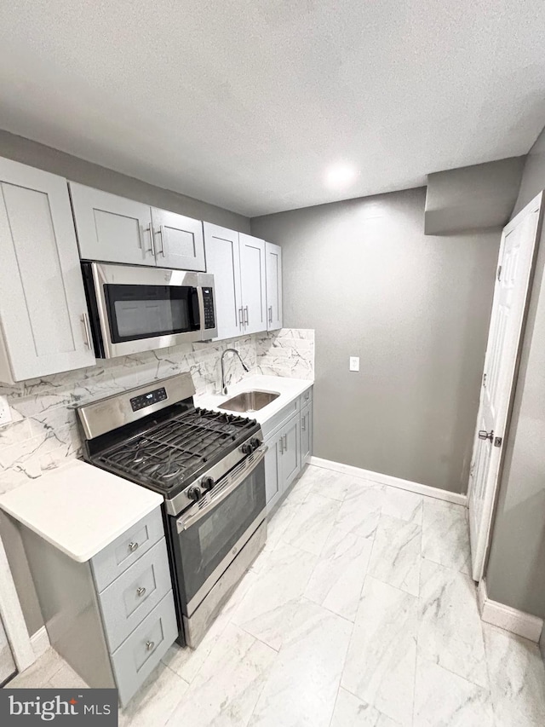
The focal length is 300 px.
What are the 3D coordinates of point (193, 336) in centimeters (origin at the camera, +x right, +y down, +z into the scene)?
(-47, -16, 176)

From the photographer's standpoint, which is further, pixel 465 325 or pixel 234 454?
pixel 465 325

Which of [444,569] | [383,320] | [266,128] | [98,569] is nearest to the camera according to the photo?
[98,569]

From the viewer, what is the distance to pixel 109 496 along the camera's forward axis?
1.25 metres

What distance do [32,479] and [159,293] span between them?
3.47ft

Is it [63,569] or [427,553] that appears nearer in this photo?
[63,569]

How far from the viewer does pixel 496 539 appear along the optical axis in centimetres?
150

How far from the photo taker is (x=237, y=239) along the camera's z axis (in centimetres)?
215

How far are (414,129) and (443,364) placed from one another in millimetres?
1549

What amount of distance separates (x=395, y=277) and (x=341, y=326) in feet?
1.89

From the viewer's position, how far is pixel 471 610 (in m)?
1.61

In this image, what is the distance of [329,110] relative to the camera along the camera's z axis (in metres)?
1.21

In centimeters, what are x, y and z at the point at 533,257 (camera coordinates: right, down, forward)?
(115, -47, 131)

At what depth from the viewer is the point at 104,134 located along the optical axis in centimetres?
132

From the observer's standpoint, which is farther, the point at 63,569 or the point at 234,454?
the point at 234,454

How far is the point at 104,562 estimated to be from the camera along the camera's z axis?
1.05 meters

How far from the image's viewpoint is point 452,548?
2.00 metres

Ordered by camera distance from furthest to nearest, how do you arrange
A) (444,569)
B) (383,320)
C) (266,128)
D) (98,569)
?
(383,320)
(444,569)
(266,128)
(98,569)

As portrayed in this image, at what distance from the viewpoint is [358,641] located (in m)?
1.48

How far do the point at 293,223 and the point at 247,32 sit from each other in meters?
1.83

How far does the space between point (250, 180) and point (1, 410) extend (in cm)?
183

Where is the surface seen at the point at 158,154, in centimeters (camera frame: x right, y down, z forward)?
(-59, -108, 153)

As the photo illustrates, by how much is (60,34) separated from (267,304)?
1.88 meters
